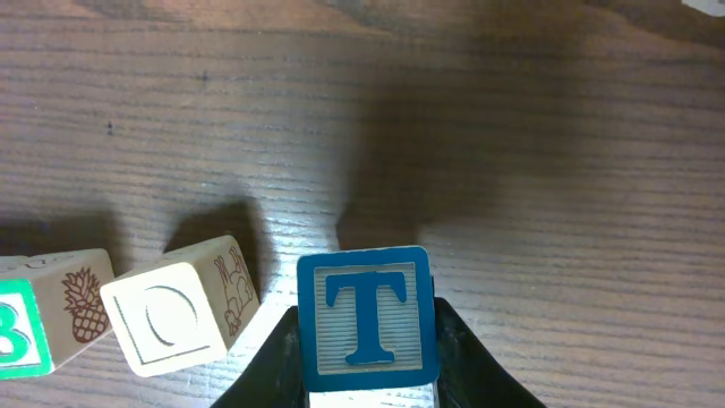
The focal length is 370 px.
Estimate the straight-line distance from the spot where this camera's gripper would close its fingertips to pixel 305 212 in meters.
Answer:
0.05

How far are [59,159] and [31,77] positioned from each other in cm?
2.9

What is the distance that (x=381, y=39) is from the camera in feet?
0.38

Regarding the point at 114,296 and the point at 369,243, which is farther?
the point at 369,243

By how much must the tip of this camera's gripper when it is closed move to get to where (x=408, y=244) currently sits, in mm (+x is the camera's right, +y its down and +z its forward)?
(17, -21, 31)

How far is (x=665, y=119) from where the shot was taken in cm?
11.4

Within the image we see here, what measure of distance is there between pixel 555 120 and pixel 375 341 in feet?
0.29

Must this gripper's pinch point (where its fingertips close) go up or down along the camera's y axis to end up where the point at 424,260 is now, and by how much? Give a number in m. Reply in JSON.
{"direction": "up", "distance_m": 0.021}

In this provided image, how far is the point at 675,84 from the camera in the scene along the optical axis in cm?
11.2

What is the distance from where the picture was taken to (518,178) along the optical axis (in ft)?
0.39

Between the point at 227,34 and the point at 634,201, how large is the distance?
5.64 inches

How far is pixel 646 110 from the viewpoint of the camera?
114 mm

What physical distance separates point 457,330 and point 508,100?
0.250 ft

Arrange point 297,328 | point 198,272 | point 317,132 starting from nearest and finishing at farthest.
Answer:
point 297,328 < point 198,272 < point 317,132

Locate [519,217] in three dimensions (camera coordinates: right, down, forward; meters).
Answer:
(0.053, 0.005, 0.122)

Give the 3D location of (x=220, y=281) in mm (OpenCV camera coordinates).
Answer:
(-42, 24, 111)

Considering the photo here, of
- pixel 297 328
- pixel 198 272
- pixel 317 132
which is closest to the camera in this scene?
pixel 297 328

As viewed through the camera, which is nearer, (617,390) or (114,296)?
(114,296)

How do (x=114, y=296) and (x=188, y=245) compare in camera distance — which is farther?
(x=188, y=245)

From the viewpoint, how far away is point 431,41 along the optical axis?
0.12m

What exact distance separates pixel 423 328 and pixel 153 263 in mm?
86

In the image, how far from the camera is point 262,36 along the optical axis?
11.8 centimetres

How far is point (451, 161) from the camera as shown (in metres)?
0.12

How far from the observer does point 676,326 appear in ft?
0.41

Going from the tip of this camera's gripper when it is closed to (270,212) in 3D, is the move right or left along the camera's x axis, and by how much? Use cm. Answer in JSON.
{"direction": "left", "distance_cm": 3.0}

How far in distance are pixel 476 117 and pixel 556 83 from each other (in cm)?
2.7

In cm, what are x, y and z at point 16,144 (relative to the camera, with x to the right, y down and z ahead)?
(-12.2, -2.1, 12.9)
